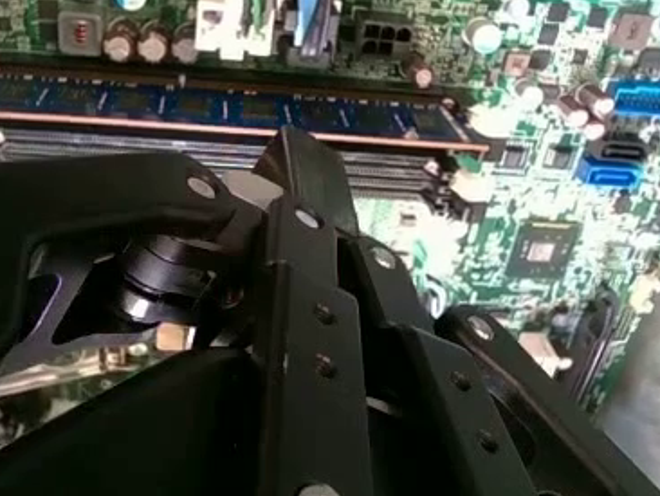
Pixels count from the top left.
Estimate how far the point at (614, 74) lies from the point at (433, 206) in the physical scene. Give it in cm. Digits only. -> 6.7
Check whether the distance from the camera to the point at (430, 107) exceeds 13 centimeters. -> yes
Give me the range from the camera to the point at (348, 89). Give it in cm. Digits only. -> 20.0
Looking at this photo, what's the depth of the point at (303, 253), in cm? Digits only. -> 10.8
Determine whether the point at (433, 206) is positioned farther from the camera than the point at (29, 415). -> no
need distance the point at (348, 89) to the point at (29, 415)
Give it in cm. Digits only. -> 16.8
